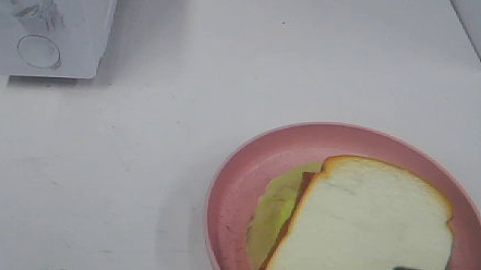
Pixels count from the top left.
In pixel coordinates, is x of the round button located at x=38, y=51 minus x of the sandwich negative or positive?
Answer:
negative
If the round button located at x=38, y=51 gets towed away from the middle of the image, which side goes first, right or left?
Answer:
left
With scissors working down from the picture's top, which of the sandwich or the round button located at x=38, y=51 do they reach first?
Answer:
the round button
